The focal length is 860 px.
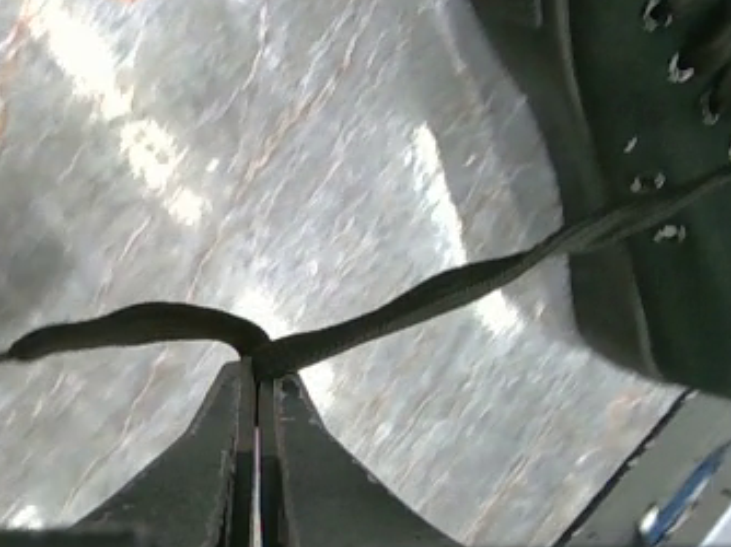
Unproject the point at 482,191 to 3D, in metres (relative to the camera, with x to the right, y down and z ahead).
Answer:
(0.034, -0.024, 0.260)

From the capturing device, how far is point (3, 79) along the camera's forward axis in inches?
6.09

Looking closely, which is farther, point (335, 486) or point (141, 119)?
point (141, 119)

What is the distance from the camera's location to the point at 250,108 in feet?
0.639

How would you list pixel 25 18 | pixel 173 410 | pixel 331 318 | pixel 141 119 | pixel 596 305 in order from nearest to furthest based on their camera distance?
pixel 25 18, pixel 141 119, pixel 173 410, pixel 331 318, pixel 596 305

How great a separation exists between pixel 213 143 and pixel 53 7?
0.156ft

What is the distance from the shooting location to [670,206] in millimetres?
238

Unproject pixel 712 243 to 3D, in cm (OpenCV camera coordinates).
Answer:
(9.7, -0.8, 25.2)

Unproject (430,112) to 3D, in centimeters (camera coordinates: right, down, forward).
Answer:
(1.7, -4.3, 23.4)

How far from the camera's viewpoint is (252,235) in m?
0.207

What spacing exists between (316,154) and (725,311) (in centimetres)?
13.8

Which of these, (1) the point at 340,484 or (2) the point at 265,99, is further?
(2) the point at 265,99

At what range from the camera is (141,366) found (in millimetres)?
199

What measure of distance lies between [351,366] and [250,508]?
0.160 metres

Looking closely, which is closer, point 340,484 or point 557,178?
point 340,484

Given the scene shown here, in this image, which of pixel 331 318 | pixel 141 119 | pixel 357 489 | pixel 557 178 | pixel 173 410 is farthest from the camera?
pixel 557 178

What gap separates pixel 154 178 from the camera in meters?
0.184

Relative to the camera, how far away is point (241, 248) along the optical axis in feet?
0.678

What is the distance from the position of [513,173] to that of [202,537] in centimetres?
20.8

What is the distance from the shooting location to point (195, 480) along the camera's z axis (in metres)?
0.091

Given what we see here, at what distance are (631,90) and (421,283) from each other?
0.249 feet

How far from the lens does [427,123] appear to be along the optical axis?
0.235 m

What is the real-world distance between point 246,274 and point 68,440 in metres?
0.058
